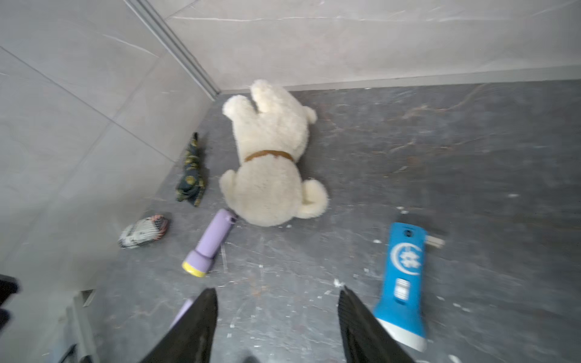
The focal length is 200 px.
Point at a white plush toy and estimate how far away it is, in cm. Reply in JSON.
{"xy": [267, 193], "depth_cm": 29.1}
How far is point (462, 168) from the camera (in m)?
0.26
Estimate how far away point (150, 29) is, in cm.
58.4
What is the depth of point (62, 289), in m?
0.56
